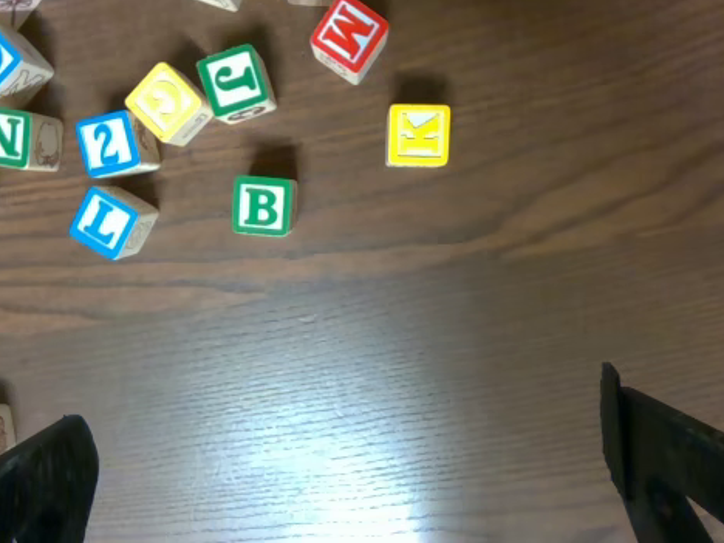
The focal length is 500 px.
- the yellow cube at (169, 104) range from camera: 26 centimetres
- the yellow block at (420, 122) range from camera: 25 centimetres
- the yellow block at (420, 122) sideways correction: right 4 centimetres
- lateral and vertical TCP move to the yellow cube at (169, 104): left 9 centimetres / up 4 centimetres
- Own-frame vertical end effector shift toward the yellow block at (420, 122): up
